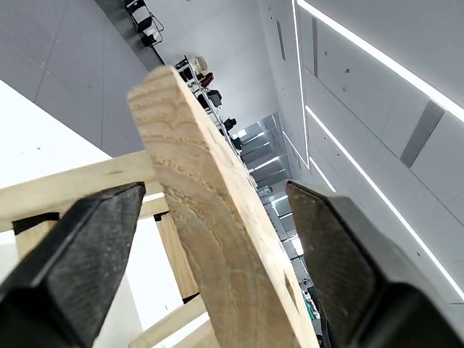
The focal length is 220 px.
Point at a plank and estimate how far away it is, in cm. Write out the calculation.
Pixel: (179, 317)
Edges: (163, 318), (172, 333)
Size in the image = √((172 − 163)² + (333 − 318)²) = 17 px
True size ≈ 2.1 cm
Depth = focal length × true size ÷ size in the image = 220 × 2.1 ÷ 17 = 27.2 cm
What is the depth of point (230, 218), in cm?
7.6
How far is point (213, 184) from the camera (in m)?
0.081
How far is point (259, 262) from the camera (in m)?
0.072
